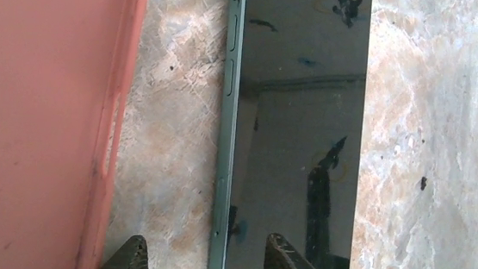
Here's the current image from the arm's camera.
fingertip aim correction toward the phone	0.030 metres right; 0.016 metres up
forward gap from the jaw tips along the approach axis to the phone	0.036 metres
